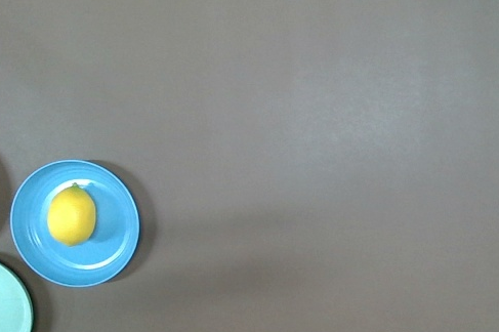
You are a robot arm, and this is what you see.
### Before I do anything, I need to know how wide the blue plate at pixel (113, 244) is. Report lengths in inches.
7.9in

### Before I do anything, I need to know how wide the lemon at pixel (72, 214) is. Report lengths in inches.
2.9in

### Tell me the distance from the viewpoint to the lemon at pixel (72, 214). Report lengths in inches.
22.2in

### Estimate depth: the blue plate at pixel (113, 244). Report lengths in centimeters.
62.4cm

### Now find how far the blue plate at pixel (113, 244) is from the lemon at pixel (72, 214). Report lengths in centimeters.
8.4cm

